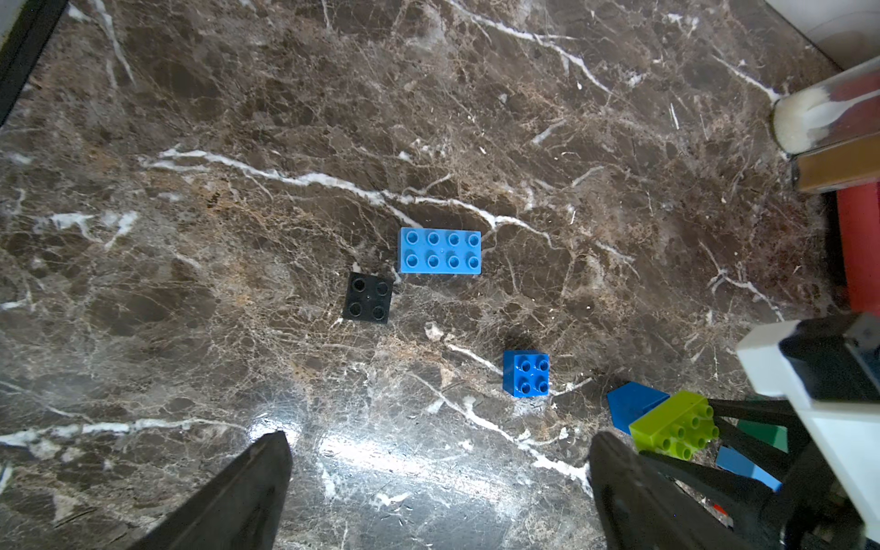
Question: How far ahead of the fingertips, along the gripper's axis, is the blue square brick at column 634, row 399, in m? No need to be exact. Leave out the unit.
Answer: 0.13

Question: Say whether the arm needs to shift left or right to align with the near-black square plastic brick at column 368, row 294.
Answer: left

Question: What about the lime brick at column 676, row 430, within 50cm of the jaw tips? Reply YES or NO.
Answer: YES

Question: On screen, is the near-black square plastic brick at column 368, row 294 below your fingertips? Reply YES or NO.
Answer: NO

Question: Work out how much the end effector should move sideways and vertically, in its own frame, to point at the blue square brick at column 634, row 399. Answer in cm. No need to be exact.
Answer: 18 to the right, then 13 down

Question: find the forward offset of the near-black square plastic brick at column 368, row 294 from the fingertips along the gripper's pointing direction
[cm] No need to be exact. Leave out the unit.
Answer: 13

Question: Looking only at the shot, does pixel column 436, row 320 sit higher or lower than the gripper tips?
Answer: higher

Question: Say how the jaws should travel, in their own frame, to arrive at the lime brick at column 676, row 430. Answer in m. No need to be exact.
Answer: 0.18 to the right, then 0.11 down, then 0.09 forward

